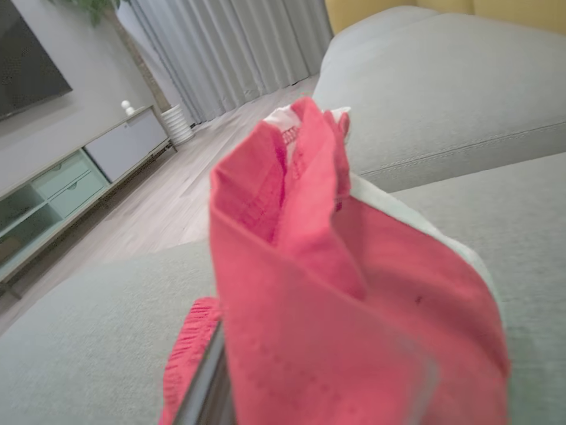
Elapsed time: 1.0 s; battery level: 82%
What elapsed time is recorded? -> The recorded elapsed time is 1.0 s.
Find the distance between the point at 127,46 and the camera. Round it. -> 2.9 m.
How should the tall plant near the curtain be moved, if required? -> Lift it by its pot, keeping it upright
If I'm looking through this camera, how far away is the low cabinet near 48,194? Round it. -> 1.7 m.
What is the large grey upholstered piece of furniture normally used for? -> Sitting or lounging
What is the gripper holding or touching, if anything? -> The gripper appears to be holding a piece of pinkish-red and white fabric.
